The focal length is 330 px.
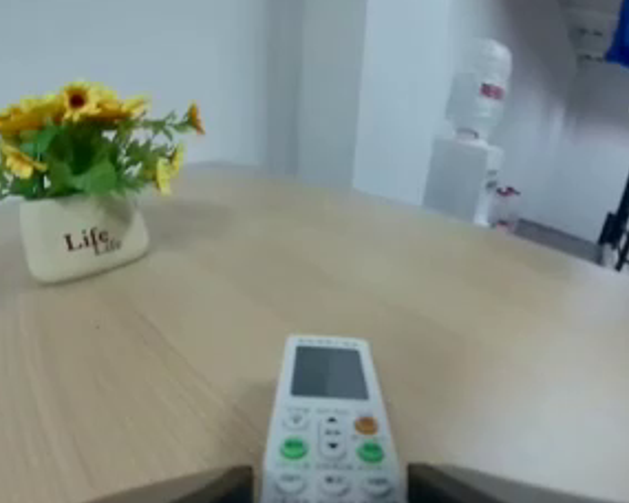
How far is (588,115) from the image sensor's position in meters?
3.436

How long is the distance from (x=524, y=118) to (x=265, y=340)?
11.686 ft

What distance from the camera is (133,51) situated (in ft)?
2.319

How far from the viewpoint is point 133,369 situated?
0.178 metres

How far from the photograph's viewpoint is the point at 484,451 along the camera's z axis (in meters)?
0.137

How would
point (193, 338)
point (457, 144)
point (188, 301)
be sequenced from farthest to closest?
point (457, 144)
point (188, 301)
point (193, 338)

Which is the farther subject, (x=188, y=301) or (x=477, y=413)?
(x=188, y=301)

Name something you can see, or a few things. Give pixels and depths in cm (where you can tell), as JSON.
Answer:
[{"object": "flowers", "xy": [78, 177], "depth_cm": 25.1}, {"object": "remote control", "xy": [327, 409]}]

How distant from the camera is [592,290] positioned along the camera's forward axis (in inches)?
12.51

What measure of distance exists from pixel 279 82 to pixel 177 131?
2.706 ft

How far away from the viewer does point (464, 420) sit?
15.6 cm

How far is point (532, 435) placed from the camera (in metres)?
0.145

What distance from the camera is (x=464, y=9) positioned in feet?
5.411

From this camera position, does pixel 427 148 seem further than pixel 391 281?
Yes

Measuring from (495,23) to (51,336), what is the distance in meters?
2.803

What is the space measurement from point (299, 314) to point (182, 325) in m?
0.086

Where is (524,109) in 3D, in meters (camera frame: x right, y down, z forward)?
(1.934, -1.381, 2.774)

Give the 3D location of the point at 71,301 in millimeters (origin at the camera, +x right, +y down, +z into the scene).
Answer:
(-206, 36, 243)
